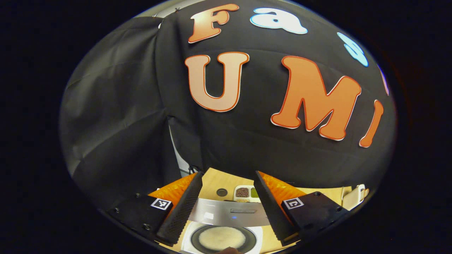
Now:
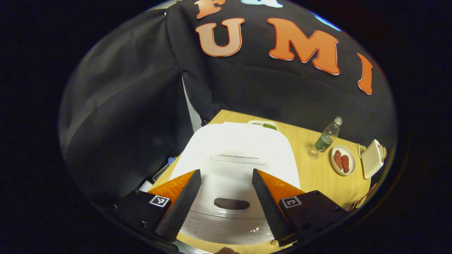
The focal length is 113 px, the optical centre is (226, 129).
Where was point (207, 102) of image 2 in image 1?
[195, 150]
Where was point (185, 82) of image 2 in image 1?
[172, 129]
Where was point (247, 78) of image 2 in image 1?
[237, 141]
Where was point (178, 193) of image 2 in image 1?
on the gripper
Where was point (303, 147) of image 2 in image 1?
hidden
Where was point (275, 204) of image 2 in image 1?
on the gripper
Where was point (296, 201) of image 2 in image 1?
on the gripper
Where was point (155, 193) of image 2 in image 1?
on the gripper
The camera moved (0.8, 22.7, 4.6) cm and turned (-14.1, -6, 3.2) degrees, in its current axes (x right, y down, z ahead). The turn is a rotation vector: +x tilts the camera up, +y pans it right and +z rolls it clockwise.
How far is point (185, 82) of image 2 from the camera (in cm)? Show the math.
In image 1: (172, 129)
Lens distortion: too large to triangulate
Depth ≈ 76.5 cm
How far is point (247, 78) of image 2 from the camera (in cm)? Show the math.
In image 1: (237, 141)
Lens distortion: too large to triangulate
Depth ≈ 52.4 cm
